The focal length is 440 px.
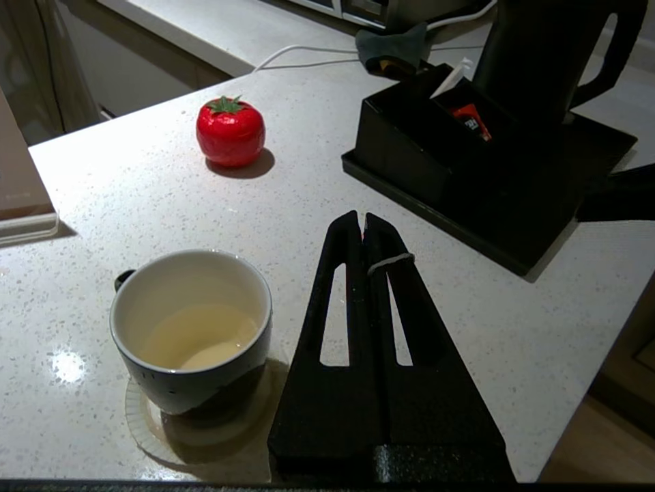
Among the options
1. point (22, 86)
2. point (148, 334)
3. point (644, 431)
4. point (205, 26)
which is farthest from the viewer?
point (22, 86)

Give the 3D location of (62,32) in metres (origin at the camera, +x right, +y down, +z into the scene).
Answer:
(-0.747, -0.602, 1.241)

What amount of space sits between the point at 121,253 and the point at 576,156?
0.55 meters

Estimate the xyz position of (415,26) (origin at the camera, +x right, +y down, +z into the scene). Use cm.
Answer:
(15.3, -37.8, 76.7)

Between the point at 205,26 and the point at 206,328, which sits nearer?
the point at 206,328

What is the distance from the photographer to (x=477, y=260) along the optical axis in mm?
442

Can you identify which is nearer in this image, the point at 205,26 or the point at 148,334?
the point at 148,334

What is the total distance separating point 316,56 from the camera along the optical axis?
74.7 centimetres

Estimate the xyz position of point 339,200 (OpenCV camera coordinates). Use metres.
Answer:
(0.014, -0.050, 0.490)

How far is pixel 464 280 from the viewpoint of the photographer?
16.64 inches

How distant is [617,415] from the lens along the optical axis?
3.907ft

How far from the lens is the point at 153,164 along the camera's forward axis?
19.93 inches

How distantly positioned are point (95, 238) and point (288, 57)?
46.8cm

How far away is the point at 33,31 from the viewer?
4.409ft

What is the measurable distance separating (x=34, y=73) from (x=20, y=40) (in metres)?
0.11

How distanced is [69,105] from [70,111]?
0.125ft

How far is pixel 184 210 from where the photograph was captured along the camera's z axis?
0.46 metres

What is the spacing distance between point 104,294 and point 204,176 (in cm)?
18.0

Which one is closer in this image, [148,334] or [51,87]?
[148,334]

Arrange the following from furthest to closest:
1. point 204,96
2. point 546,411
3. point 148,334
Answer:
point 204,96 > point 546,411 > point 148,334

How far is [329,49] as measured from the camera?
769 millimetres

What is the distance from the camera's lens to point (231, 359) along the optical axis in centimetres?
23.6

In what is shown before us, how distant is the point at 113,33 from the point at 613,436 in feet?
5.28
